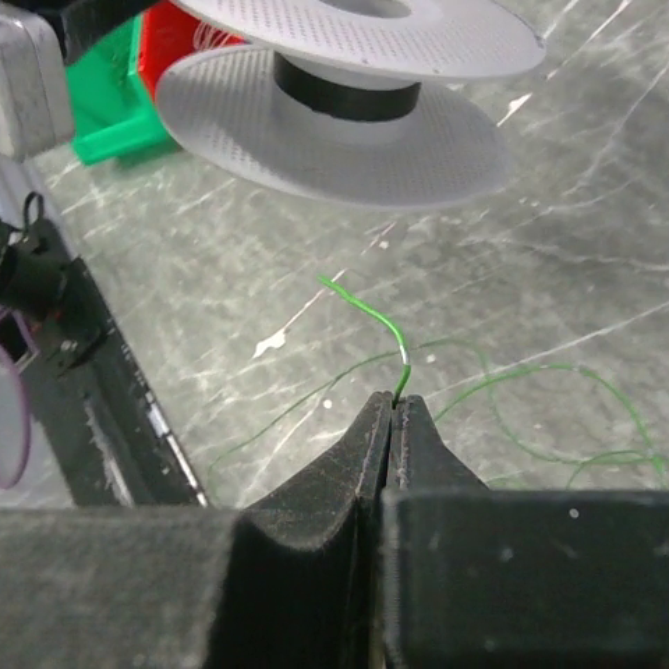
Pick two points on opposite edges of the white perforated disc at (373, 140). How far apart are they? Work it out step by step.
Actual size ≈ 18.5 cm
Opposite edges: (157, 95), (509, 169)
Size in pixels = √((509 - 157)² + (169 - 95)²) = 360 px
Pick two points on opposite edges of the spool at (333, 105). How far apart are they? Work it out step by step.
Actual size ≈ 17.3 cm
Opposite edges: (158, 105), (473, 105)
Size in pixels = 473 - 158 = 315 px
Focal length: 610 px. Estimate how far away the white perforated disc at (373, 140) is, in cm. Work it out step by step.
Depth = focal length · actual size / size in pixels = 610 · 18.5 / 360 = 31.3 cm
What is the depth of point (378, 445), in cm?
10.7
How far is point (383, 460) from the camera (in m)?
0.101
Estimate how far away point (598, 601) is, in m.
0.030
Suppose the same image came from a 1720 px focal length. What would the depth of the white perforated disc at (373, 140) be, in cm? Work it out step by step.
Depth = focal length · actual size / size in pixels = 1720 · 18.5 / 360 = 88.4 cm
